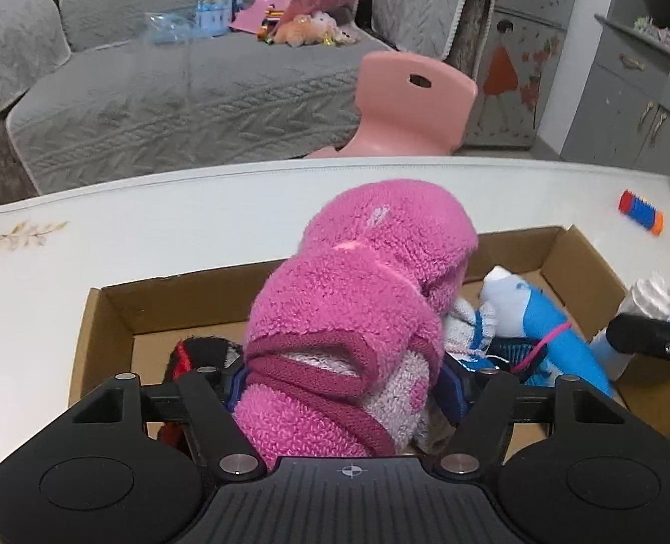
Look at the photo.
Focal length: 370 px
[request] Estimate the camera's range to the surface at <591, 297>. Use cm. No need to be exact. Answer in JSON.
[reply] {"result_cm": 22}
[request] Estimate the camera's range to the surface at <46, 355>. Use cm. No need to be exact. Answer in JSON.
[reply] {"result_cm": 20}
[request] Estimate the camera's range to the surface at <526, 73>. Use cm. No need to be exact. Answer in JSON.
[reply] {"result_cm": 110}
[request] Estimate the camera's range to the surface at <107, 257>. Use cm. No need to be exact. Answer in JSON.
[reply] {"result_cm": 26}
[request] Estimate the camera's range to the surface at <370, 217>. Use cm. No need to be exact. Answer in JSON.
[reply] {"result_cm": 13}
